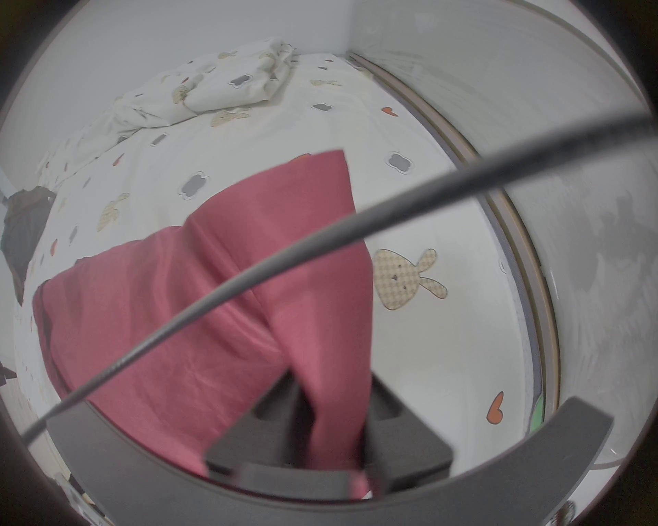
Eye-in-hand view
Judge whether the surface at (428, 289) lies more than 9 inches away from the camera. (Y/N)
N.
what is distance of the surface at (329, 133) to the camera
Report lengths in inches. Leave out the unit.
9.4
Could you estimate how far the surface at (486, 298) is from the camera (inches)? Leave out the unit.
6.6
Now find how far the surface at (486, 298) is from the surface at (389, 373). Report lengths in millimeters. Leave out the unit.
149
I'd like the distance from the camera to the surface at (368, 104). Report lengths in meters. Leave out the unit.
0.299
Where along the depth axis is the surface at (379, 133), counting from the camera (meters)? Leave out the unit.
0.254
